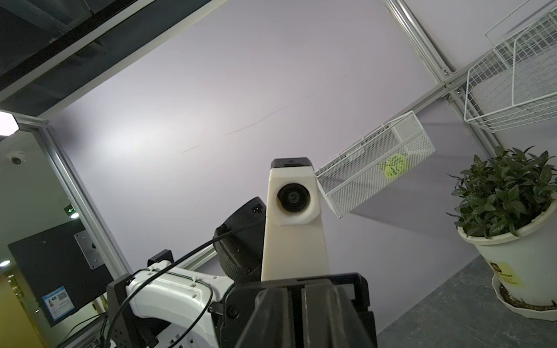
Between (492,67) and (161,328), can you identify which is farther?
(492,67)

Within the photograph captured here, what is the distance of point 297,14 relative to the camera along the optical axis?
0.736m

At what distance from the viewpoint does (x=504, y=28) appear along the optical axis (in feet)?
1.533

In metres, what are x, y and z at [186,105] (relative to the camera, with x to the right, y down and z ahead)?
(-0.261, -0.188, 0.765)

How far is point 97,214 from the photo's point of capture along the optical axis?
0.784 meters

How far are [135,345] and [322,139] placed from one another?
1.814 ft

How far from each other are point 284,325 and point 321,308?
0.038 feet

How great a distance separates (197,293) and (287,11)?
71.9cm

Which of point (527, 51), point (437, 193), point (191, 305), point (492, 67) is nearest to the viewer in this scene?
point (191, 305)

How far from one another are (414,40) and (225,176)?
2.122 ft

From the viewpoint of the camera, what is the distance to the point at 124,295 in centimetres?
39.9

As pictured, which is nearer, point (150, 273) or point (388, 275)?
point (150, 273)

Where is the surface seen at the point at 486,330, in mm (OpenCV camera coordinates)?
(378, 263, 453)

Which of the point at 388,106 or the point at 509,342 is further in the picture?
the point at 388,106

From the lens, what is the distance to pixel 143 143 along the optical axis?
77.5 cm

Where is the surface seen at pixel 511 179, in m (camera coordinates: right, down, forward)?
(0.389, 0.009, 0.398)

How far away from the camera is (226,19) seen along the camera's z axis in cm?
75.9

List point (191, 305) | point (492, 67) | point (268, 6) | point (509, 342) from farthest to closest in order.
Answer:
point (268, 6), point (492, 67), point (509, 342), point (191, 305)

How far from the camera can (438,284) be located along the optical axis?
0.665m

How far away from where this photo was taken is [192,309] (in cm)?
33.8

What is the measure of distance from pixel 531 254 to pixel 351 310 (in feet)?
1.658

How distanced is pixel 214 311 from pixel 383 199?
1.736 feet

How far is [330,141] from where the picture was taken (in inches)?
28.15
